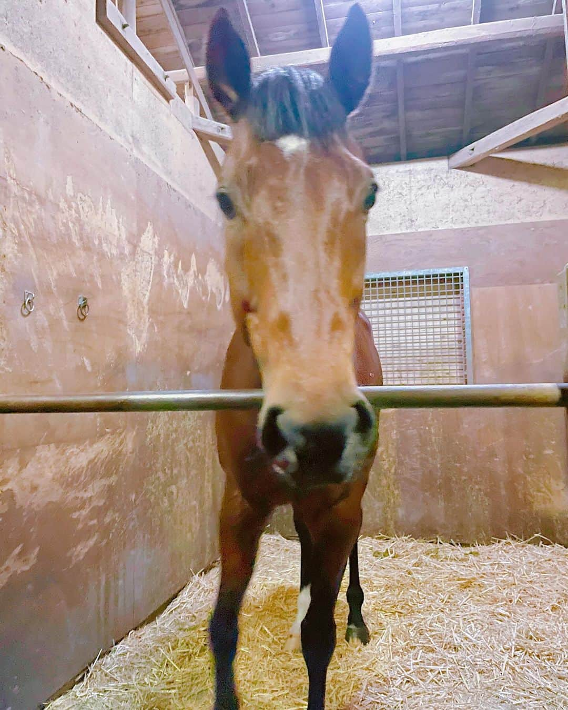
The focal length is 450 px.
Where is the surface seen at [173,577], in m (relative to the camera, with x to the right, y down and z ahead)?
(-0.53, 1.08, 2.16)

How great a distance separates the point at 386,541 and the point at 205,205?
2.44 meters

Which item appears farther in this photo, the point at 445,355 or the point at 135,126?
the point at 445,355

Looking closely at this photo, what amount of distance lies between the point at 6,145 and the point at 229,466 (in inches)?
44.6

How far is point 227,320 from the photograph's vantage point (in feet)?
9.70

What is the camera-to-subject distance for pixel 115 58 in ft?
6.14

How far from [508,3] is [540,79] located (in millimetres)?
542

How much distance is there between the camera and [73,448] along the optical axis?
5.07 feet

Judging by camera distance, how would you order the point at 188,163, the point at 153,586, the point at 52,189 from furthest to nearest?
the point at 188,163 > the point at 153,586 > the point at 52,189

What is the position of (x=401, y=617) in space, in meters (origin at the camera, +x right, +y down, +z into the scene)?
(0.53, 1.17, 1.99)

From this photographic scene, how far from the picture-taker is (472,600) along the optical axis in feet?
7.05

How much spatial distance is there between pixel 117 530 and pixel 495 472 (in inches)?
92.6

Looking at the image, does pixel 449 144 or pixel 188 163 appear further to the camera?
pixel 449 144

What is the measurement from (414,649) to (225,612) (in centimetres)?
93

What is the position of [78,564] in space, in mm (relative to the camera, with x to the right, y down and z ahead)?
(-712, 727, 1546)

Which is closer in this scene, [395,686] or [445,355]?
[395,686]

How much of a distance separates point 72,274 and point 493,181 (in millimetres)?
2971

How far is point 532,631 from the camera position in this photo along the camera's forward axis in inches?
73.4

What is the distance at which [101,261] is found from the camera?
173 cm

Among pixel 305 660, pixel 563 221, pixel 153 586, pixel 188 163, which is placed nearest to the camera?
pixel 305 660

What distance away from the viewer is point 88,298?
5.38 feet

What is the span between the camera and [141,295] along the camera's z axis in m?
2.00

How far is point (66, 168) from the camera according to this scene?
1.55 meters
